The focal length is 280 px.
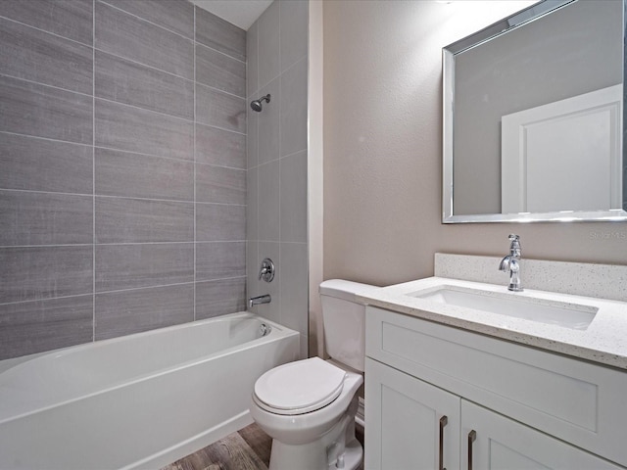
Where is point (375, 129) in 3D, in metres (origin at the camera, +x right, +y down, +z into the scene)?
(0.34, -0.58, 1.57)

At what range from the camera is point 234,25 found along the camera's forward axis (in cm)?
227

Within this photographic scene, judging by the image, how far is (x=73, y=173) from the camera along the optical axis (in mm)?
1630

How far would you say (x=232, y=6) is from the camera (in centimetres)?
206

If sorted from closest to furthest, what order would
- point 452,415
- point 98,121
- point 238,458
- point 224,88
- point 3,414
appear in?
1. point 452,415
2. point 3,414
3. point 238,458
4. point 98,121
5. point 224,88

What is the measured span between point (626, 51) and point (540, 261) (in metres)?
0.68

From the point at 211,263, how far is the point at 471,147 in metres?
1.84

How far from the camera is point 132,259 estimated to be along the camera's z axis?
1.83 m

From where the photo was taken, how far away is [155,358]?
1843mm

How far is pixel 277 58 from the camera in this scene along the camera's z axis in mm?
2035

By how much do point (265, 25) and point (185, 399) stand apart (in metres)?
2.51

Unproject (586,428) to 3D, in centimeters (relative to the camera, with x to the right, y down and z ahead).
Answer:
(51, 36, 53)

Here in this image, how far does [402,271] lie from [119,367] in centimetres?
176

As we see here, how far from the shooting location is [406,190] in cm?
144

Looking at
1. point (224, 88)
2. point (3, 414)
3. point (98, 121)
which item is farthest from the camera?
point (224, 88)

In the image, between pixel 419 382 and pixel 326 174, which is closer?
pixel 419 382

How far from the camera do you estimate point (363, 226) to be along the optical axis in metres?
1.66

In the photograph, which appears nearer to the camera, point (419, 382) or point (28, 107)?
point (419, 382)

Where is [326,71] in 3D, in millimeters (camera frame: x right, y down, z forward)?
(87, -1073, 1870)

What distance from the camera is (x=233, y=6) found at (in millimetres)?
2064

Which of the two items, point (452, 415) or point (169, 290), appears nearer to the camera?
point (452, 415)

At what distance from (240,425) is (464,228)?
1.58 metres

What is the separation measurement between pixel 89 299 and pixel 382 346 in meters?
1.74
